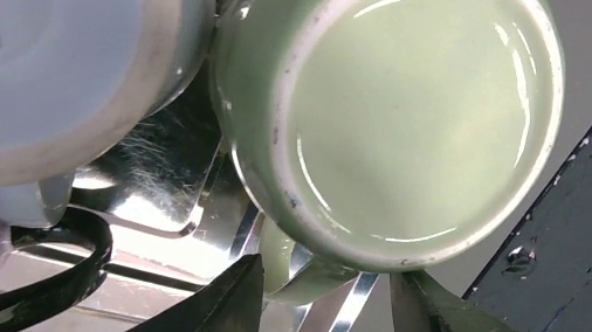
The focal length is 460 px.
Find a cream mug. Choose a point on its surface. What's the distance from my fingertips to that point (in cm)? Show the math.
Where the fingertips would meet: pixel (324, 266), depth ≈ 14.9 cm
Cream mug: pixel (390, 71), depth ≈ 9.7 cm
Forward = object depth - fingertip depth = 9.7 - 14.9 = -5.2 cm
Right of the fingertips ≈ 1.4 cm
Down from the fingertips ≈ -4.8 cm
Distance = sqrt(forward^2 + right^2 + down^2) = sqrt((-5.2)^2 + 1.4^2 + (-4.8)^2) = 7.2 cm
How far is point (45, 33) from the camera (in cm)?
7.4
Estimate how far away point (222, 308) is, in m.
0.098
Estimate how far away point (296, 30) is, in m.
0.090
